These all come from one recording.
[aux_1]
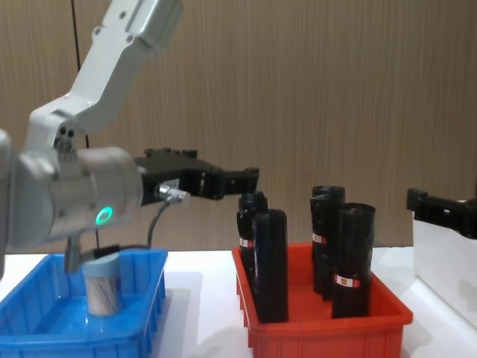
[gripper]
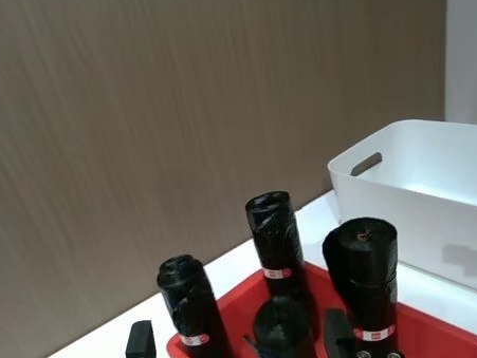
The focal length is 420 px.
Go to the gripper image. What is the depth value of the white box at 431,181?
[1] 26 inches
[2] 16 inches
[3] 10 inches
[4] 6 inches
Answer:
[1]
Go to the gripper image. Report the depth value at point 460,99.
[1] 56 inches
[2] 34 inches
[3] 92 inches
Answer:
[2]
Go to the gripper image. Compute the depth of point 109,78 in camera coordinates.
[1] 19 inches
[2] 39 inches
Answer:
[1]
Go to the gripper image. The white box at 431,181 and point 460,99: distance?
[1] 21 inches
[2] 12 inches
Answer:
[2]
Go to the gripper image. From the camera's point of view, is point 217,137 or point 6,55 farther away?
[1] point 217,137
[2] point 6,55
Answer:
[1]
